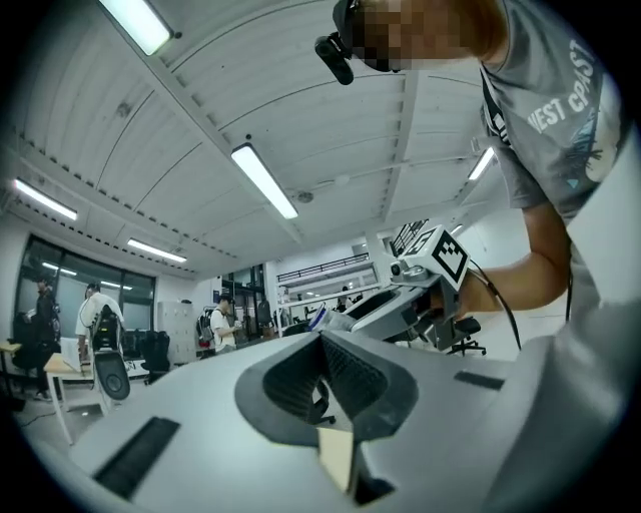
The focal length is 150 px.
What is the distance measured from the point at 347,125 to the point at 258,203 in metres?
1.70

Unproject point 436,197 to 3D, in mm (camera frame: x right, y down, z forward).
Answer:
(3005, -1555, 3238)

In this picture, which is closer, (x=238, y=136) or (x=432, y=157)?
(x=238, y=136)

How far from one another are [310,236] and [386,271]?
1.91 m

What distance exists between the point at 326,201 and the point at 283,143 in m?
1.36

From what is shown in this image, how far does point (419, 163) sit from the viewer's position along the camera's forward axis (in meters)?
2.10

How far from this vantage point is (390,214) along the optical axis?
10.751 ft

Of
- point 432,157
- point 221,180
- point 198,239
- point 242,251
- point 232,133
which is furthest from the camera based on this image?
point 242,251

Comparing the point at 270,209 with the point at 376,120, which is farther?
the point at 270,209

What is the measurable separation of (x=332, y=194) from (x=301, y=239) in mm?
1514

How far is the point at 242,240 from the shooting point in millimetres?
3218

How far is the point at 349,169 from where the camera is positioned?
206.7 centimetres

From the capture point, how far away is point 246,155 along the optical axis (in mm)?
1103

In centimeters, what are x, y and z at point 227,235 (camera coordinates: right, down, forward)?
(-194.8, -44.9, 286.4)

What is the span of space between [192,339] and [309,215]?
455.1cm

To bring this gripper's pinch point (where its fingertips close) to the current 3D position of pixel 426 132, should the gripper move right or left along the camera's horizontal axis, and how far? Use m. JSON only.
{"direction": "right", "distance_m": 1.486}

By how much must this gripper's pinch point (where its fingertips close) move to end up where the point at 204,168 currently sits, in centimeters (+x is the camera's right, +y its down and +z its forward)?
(-138.8, -110.8, 127.4)

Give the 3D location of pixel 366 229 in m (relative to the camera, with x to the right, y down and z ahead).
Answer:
(1.039, -0.632, 3.369)

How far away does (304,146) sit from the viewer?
5.105ft

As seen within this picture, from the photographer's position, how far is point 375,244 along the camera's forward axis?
316.1cm

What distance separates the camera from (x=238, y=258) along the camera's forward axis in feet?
12.84

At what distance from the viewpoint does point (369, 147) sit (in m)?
1.73

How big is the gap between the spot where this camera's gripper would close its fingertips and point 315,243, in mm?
3536

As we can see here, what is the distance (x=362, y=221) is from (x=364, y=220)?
0.176 ft

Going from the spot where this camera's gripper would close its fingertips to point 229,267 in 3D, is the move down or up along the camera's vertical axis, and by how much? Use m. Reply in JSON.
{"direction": "down", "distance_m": 0.224}

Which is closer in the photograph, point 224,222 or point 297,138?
point 297,138

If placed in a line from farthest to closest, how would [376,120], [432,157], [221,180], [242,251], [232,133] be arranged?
[242,251] > [432,157] > [221,180] > [376,120] > [232,133]
